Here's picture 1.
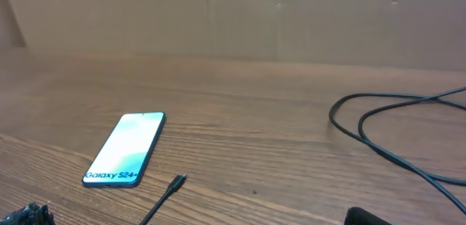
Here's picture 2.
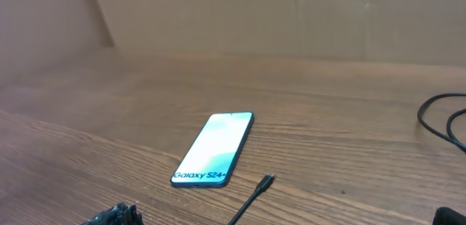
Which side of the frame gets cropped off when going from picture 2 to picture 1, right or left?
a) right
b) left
b
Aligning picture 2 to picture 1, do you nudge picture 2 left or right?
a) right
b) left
b
